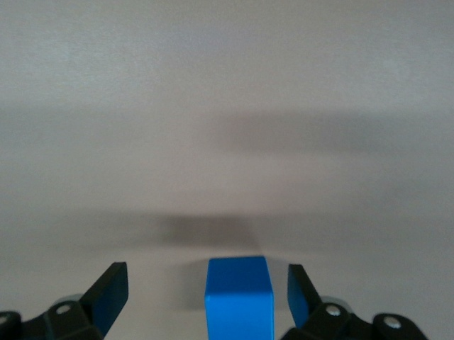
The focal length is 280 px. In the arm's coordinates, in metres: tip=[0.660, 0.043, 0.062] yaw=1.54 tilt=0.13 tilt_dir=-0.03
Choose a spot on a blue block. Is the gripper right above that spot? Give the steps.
Blue block: pixel (238, 292)
Going straight down, the gripper lands at: (214, 223)
Gap right in the image ≈ 0.018 m
Gap up in the image ≈ -0.035 m
Image right, in the arm's axes = (cos(yaw), sin(yaw)) = (cos(1.54), sin(1.54)) = (0.031, 1.000)
Image up, in the arm's axes = (-sin(yaw), cos(yaw)) = (-1.000, 0.031)
Move = gap right × image right + gap up × image up = 0.018 × (0.031, 1.000) + (-0.035) × (-1.000, 0.031) = (0.036, 0.017) m
Target = tip + move = (0.660, 0.043) + (0.036, 0.017) = (0.696, 0.060) m
Distance to move = √(0.036² + 0.017²) = 0.040 m
Lined up (within 0.02 m)? 0.040 ≥ 0.02, so no
